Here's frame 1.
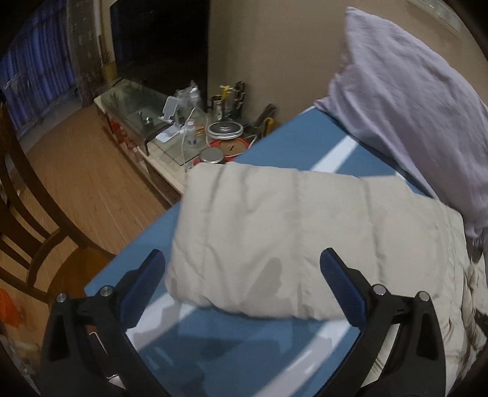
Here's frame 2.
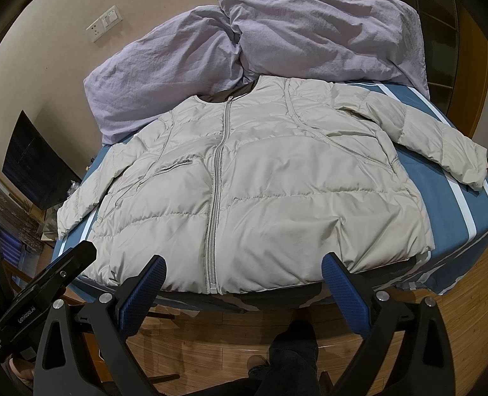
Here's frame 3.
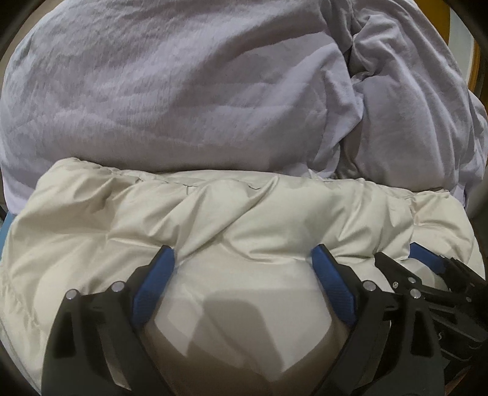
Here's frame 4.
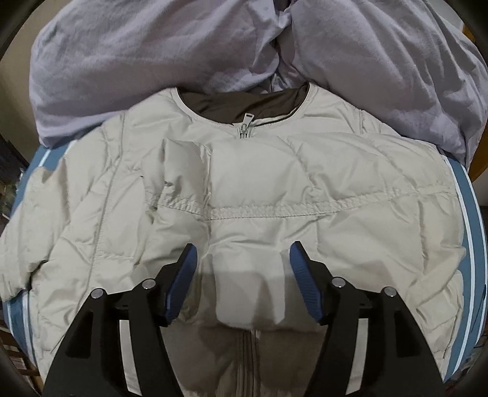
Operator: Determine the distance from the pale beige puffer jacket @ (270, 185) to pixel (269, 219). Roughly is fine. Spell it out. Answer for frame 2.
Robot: five centimetres
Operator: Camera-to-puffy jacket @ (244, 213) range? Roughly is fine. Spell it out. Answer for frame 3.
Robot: eleven centimetres
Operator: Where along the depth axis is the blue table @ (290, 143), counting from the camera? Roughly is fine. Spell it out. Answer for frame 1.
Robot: twenty-nine centimetres
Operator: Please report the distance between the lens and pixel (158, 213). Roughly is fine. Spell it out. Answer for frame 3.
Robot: ten centimetres
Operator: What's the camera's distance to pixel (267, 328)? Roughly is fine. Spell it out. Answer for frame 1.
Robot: fourteen centimetres
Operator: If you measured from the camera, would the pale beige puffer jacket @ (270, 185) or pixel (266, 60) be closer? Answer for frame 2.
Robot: the pale beige puffer jacket @ (270, 185)
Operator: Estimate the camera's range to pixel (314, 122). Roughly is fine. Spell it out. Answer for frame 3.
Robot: seventeen centimetres
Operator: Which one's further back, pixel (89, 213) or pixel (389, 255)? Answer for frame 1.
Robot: pixel (89, 213)
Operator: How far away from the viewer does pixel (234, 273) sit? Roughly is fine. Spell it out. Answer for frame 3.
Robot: ten centimetres
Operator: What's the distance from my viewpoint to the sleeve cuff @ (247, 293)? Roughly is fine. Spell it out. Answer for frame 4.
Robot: eleven centimetres
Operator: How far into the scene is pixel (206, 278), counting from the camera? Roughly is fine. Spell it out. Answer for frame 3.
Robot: nine centimetres
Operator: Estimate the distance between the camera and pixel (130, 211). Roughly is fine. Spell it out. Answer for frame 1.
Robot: one hundred one centimetres
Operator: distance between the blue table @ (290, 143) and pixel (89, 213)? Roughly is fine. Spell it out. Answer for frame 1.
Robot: one hundred thirty-five centimetres
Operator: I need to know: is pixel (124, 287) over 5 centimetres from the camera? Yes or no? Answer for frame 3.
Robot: yes
